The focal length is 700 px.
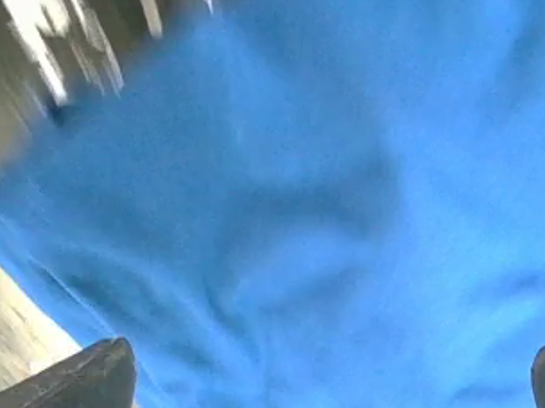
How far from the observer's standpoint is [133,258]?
0.724ft

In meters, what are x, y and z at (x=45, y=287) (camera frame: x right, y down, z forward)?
(-0.072, 0.027, 0.231)

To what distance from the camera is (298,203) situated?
220mm

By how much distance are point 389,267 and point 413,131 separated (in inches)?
1.75

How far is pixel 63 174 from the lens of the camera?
0.22 metres

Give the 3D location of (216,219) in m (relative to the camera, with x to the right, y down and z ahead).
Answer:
(-0.017, 0.005, 0.218)

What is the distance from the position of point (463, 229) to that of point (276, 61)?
79 mm

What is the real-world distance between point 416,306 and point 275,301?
0.05 meters

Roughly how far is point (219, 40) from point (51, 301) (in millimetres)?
100

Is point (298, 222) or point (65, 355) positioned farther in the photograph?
point (65, 355)

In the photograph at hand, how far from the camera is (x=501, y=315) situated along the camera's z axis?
228mm

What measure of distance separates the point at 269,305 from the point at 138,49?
0.300 feet

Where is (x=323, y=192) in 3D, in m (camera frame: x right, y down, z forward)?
(0.016, -0.003, 0.219)

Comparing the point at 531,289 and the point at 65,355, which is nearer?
the point at 531,289

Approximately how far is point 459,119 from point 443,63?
0.02m

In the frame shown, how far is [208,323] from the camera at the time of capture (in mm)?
227

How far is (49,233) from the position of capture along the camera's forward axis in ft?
0.72

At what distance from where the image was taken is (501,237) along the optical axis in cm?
22.4

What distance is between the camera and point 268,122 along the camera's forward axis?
21.2cm

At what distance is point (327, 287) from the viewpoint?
227 mm

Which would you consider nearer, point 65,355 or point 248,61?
point 248,61
